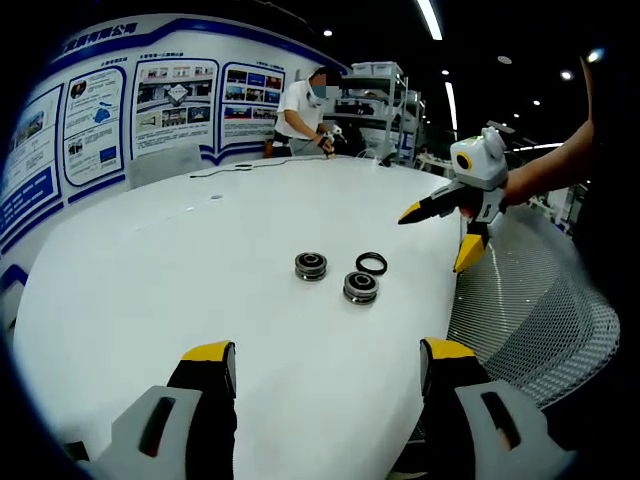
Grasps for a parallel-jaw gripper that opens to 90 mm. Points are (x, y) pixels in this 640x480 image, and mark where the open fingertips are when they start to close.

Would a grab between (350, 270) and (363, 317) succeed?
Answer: Yes

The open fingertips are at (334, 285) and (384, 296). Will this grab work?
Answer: Yes

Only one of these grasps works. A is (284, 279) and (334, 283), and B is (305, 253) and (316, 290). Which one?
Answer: B

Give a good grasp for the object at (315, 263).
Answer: [[286, 268], [333, 271]]

